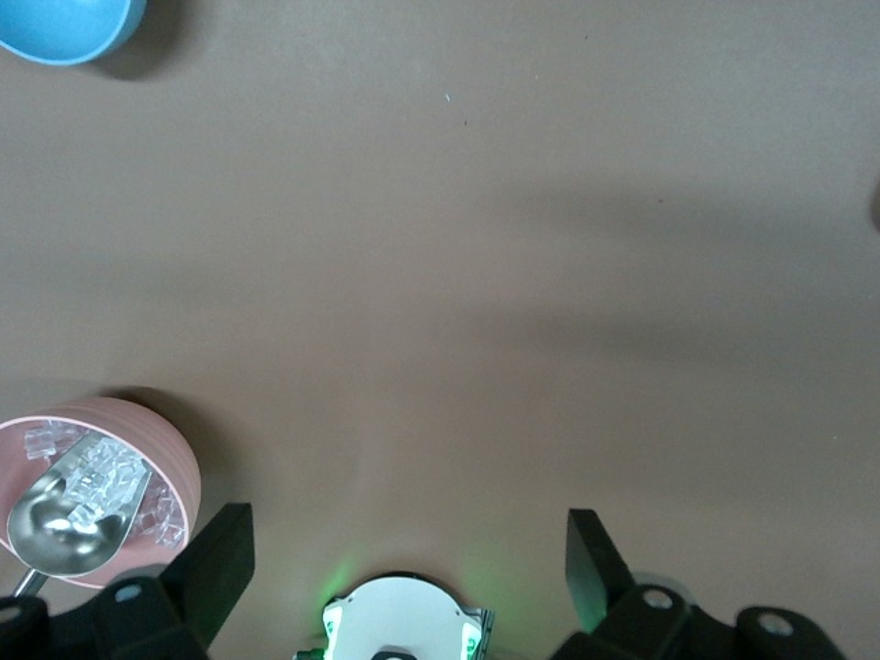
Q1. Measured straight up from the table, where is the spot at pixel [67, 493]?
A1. ~6.5 centimeters.

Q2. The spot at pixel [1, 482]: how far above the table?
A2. ~6.3 centimeters.

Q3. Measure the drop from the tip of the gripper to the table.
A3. ~32.5 centimeters.

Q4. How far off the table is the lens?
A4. ~45.1 centimeters.

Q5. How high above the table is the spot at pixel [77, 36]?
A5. ~2.5 centimeters.

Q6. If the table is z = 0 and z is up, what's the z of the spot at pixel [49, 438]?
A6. ~4.6 centimeters.

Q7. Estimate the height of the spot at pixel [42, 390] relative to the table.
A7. ~0.0 centimeters.

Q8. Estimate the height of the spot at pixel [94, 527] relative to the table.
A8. ~7.3 centimeters.

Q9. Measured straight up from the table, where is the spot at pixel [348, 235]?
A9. ~0.0 centimeters.

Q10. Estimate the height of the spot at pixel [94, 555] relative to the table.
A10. ~8.2 centimeters.

